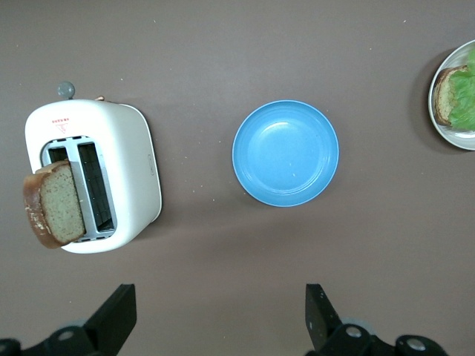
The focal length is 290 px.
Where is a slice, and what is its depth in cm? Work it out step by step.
Pixel: (50, 194)
Edge pixels: (43, 168), (62, 246)
Size in pixels = sqrt((62 - 43)^2 + (246 - 168)^2) = 80 px
Real size: about 10.2 cm
Depth = focal length * real size / size in pixels = 290 * 10.2 / 80 = 37.0 cm
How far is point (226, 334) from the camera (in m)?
0.624
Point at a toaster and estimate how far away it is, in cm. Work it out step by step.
Pixel: (102, 136)
Edge pixels: (80, 99), (110, 249)
Size in pixels = sqrt((110 - 80)^2 + (249 - 99)^2) = 153 px
Real size: about 21.5 cm
Depth = focal length * real size / size in pixels = 290 * 21.5 / 153 = 40.8 cm
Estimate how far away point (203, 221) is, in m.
0.580
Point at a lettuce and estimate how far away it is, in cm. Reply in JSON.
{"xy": [462, 81], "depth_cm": 51.3}
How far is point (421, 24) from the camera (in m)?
0.521
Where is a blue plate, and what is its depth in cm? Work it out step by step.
Pixel: (286, 151)
Edge pixels: (232, 153), (338, 153)
Size in pixels = 338 - 232 = 106 px
Real size: about 19.9 cm
Depth = focal length * real size / size in pixels = 290 * 19.9 / 106 = 54.4 cm
